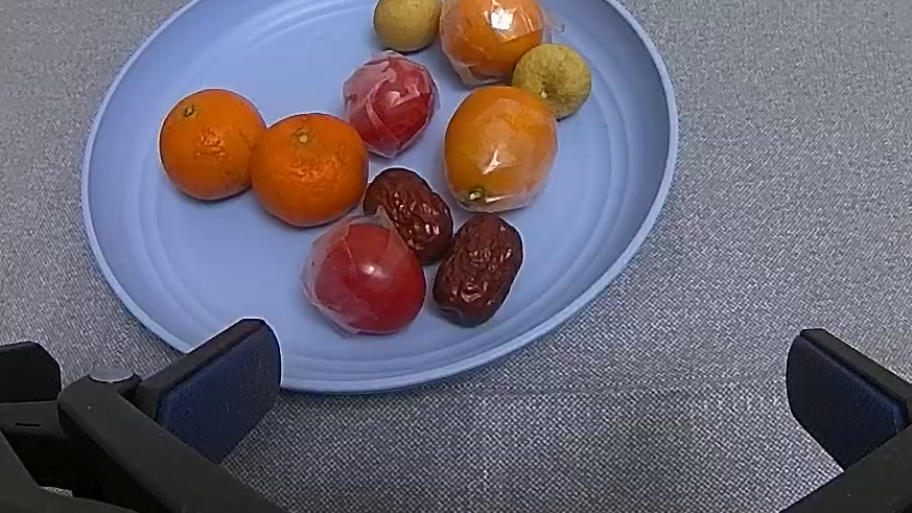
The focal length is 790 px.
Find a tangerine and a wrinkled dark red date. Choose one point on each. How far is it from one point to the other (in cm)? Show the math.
Tangerine: pixel (311, 157), depth ≈ 23.4 cm
Wrinkled dark red date: pixel (474, 279), depth ≈ 21.7 cm
Difference in the image plane ≈ 6.2 cm
Depth difference = 23.4 − 21.7 = 1.7 cm
Straight-line distance = √(difference in the image plane² + depth difference²) = √(6.2² + 1.7²) = 6.4 cm
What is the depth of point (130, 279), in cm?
21.3
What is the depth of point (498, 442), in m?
0.203
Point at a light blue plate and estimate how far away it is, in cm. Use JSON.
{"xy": [277, 33], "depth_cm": 30.7}
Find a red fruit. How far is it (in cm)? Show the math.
Position in the image: (364, 279)
Edges: (327, 231), (401, 328)
Size in the image = √((401 − 327)² + (328 − 231)²) = 122 px
Actual size ≈ 3.4 cm
Distance = focal length × actual size ÷ size in the image = 790 × 3.4 ÷ 122 = 22.0 cm
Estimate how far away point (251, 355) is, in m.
0.122
